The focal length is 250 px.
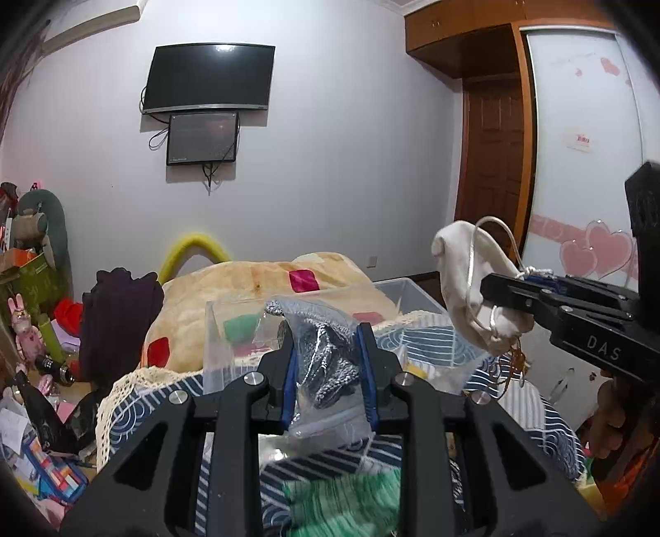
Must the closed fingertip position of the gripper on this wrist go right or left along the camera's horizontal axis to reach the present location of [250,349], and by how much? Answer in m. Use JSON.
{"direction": "left", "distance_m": 0.095}

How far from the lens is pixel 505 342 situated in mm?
132

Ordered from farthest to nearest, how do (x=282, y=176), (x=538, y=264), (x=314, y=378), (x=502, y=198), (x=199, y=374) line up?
(x=502, y=198) > (x=282, y=176) > (x=538, y=264) > (x=199, y=374) > (x=314, y=378)

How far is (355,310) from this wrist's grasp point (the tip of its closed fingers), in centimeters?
19.2

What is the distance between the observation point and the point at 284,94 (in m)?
1.24

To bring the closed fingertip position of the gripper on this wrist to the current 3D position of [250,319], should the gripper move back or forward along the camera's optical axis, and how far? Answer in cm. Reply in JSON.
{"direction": "forward", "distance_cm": 13.9}

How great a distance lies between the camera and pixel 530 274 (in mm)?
135

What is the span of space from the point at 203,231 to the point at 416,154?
165.2 centimetres

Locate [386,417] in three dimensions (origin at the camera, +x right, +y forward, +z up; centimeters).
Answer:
(1.7, 6.6, -4.6)

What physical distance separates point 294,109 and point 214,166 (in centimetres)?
58.1

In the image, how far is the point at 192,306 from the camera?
560mm

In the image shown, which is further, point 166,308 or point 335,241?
point 335,241

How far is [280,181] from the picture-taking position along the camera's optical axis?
4.721 ft

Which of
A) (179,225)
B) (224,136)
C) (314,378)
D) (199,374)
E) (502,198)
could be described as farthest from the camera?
(502,198)

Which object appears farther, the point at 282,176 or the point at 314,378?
the point at 282,176

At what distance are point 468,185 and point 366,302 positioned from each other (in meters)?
2.12

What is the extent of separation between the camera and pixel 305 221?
5.259ft

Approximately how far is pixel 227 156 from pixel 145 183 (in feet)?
1.64

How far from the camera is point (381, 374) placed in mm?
83

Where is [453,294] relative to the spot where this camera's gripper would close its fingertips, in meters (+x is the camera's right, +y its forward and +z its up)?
(0.075, 0.012, 0.018)

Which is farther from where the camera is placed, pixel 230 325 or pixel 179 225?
pixel 179 225

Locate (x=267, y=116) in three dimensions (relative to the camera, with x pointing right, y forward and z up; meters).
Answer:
(-0.367, 1.253, 0.870)

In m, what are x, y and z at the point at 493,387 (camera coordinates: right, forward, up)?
(0.200, 0.240, -0.148)

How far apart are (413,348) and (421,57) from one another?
2.25 metres

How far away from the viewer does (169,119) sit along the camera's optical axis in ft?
3.15

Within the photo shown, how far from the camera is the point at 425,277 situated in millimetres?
2334

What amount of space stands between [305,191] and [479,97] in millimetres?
1799
